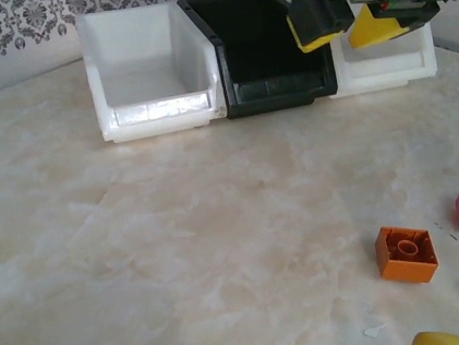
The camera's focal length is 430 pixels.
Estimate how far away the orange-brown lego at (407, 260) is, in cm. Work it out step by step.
Real span: about 3.7 cm
Endpoints: (407, 228), (407, 281)
Span in pixels = 281 - 228 = 53 px
Depth = focal length * real span / span in pixels = 430 * 3.7 / 53 = 30.0 cm
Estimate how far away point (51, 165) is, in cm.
41.1
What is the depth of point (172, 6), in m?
0.498
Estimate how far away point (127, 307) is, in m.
0.291
